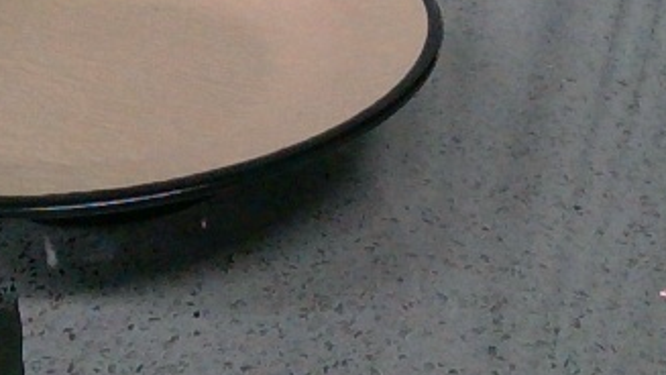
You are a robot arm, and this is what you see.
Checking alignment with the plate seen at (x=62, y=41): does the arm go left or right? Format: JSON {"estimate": "left"}
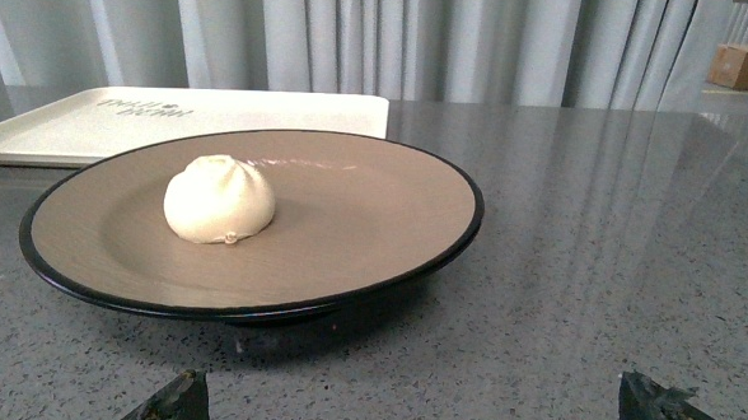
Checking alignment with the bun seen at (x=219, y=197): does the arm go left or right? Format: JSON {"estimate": "left"}
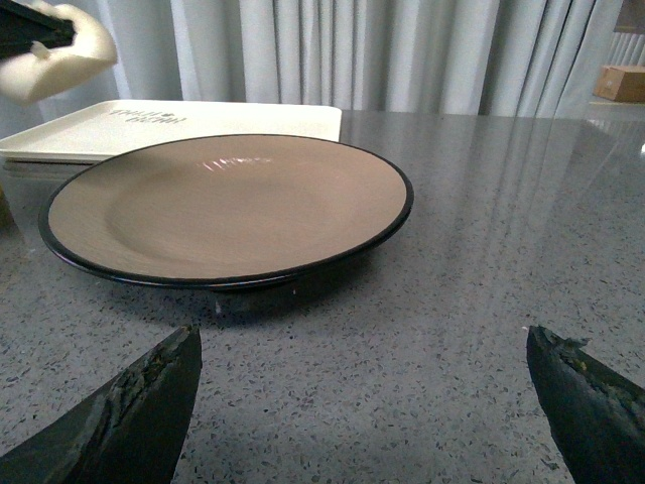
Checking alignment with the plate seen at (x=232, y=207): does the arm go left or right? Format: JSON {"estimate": "left"}
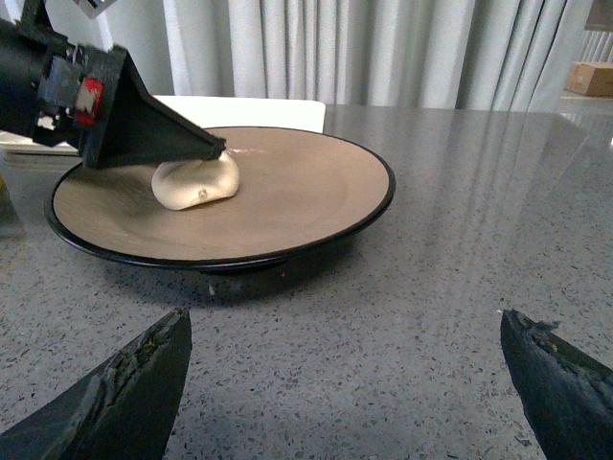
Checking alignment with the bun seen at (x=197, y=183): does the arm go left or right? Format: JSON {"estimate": "left"}
